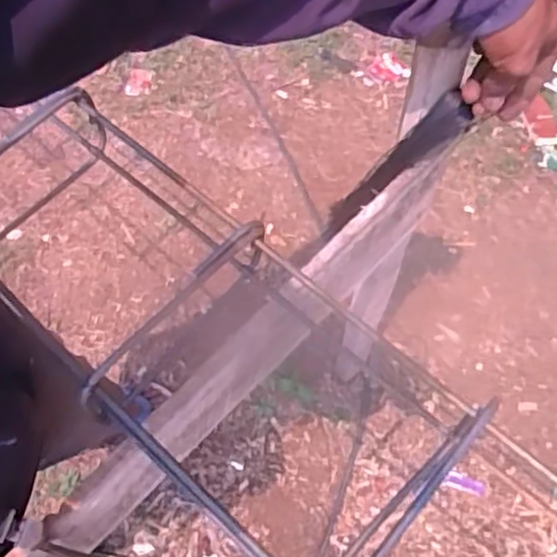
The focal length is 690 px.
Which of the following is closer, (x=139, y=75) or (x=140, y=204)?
(x=140, y=204)

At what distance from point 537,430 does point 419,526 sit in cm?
31.2

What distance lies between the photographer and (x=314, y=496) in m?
1.347

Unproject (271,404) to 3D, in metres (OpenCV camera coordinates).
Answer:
(-0.018, 0.252, 1.403)

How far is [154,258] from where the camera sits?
1.572 metres

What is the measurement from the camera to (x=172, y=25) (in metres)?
0.450

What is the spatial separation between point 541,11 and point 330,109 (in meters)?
1.339

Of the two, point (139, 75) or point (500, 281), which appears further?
point (139, 75)

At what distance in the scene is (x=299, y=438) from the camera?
54.52 inches

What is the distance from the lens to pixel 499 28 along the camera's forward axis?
0.495 metres

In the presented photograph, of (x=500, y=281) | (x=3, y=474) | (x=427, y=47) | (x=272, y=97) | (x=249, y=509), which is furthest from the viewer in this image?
(x=272, y=97)

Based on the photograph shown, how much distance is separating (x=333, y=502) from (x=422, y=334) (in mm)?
409

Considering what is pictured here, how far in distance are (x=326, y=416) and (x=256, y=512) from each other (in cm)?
23.0

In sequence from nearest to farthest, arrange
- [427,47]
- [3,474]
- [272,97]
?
[3,474], [427,47], [272,97]

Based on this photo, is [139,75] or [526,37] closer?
[526,37]

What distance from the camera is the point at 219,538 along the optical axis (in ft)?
4.240

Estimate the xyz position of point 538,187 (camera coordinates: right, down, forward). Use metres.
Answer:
(0.631, -0.224, 1.747)

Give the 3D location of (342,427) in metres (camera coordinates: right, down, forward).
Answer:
(0.124, 0.294, 1.402)

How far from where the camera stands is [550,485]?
1.424m

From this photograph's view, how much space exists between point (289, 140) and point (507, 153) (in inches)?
21.69

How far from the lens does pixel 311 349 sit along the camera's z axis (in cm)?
144.4

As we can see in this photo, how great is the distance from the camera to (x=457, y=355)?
1506 mm

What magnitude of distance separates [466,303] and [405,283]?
13.6cm
